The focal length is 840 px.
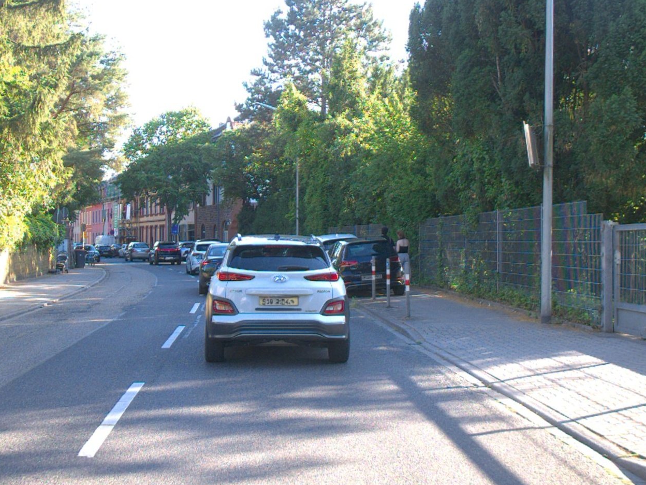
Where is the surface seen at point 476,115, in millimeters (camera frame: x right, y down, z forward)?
(3308, -2612, 18229)

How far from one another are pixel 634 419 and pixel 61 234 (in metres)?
35.7

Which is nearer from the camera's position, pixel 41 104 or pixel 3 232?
pixel 41 104

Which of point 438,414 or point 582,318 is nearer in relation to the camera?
point 438,414

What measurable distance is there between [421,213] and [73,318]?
11.5 m

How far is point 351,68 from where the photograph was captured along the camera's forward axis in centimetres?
4056

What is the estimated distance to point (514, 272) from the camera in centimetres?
1963

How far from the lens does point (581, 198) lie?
50.3 ft

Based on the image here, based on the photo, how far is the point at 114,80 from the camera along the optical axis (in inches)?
1913

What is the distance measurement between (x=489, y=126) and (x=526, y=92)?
109cm

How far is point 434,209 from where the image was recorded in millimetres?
24470

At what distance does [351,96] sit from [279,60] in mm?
13378

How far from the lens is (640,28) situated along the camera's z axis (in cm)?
1431

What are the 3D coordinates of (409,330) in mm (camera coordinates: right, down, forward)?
(1422, 1385, 13980)

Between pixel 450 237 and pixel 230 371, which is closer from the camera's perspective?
pixel 230 371

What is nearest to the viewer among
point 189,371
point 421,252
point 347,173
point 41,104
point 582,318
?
point 189,371

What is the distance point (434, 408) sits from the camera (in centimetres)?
788

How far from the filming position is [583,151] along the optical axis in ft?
48.2

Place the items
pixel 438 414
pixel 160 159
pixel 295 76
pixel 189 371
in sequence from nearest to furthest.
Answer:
pixel 438 414 < pixel 189 371 < pixel 295 76 < pixel 160 159

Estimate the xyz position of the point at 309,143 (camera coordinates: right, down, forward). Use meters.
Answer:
(-0.69, -4.64, 41.10)

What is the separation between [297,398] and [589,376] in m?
3.39

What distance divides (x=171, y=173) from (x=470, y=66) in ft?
191

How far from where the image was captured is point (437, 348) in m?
12.1
